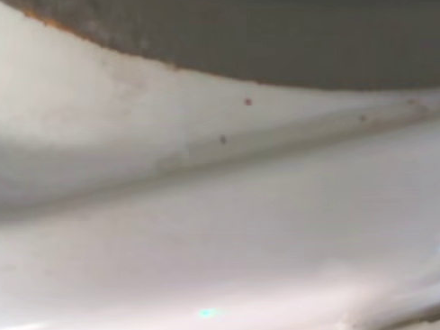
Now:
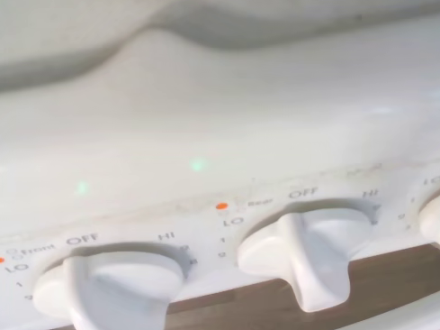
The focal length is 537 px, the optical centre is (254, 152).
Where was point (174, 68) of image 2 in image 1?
out of view
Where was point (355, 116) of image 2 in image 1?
[207, 311]
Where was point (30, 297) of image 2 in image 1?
out of view
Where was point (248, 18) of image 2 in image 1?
[48, 146]
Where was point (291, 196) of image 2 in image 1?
out of view
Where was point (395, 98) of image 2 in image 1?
[268, 284]
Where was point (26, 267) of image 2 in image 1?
out of view
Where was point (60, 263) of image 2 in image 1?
out of view
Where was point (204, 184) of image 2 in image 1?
out of view
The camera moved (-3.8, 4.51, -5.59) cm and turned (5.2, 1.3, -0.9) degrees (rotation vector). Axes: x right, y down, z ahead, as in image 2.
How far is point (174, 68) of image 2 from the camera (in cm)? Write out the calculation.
In image 1: out of view, so can't triangulate
Estimated depth ≈ 13.9 cm
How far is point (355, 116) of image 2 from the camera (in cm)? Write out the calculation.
In image 1: (207, 311)
Lens distortion: small
Corrected for the turn = (207, 311) rotated by (-5.2, -1.3, 0.9) degrees = (190, 365)
Shift in y = 365 - 116 = 249 px
Pixels from centre = 365 - 152 = 213 px
Depth = (focal length × move down - pixels from centre × move ahead) / shift = (537 × 4.51 - 213 × (-5.59)) / 249 = (2421.87 - (-1190.67)) / 249 = 3612.54 / 249 = 14.5 cm
